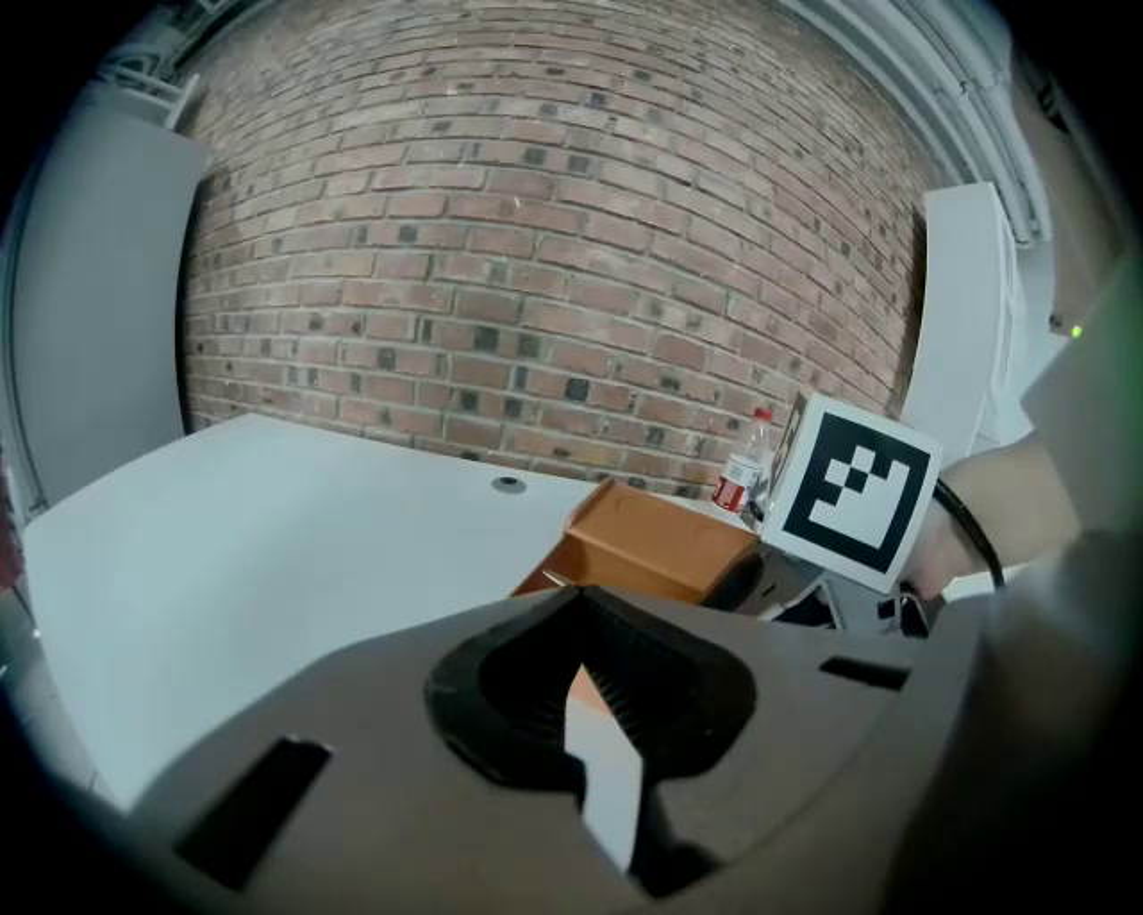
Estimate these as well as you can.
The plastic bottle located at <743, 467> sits 435 mm from the camera.
